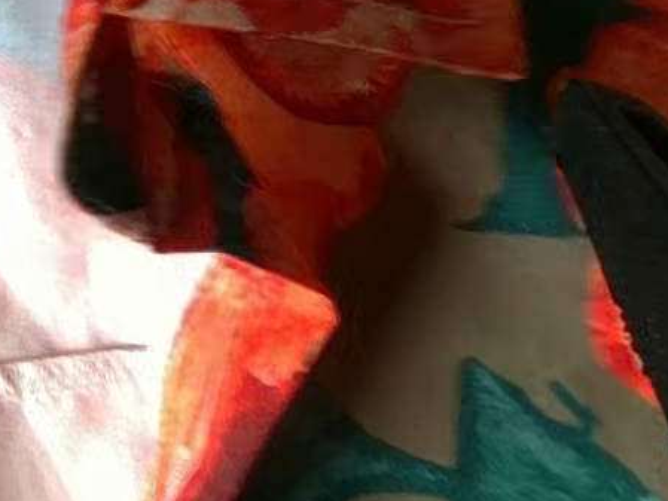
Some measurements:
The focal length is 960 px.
Q1. Depth reading at the spot at pixel [421, 306]? Roughly is fine.
A1. 17 centimeters

Q2. Tell me the distance between the spot at pixel [604, 494] and the spot at pixel [342, 403]. Roughly is fine.
A2. 4 centimeters

Q3. Please estimate how far the spot at pixel [161, 360] lies from the spot at pixel [421, 306]. Roughly is fine.
A3. 5 centimeters

Q4. Say the depth of the spot at pixel [161, 360]. Roughly is fine.
A4. 18 centimeters

Q5. is the spot at pixel [185, 364] closer than 10 centimeters to the camera
Reply YES or NO.
A5. NO

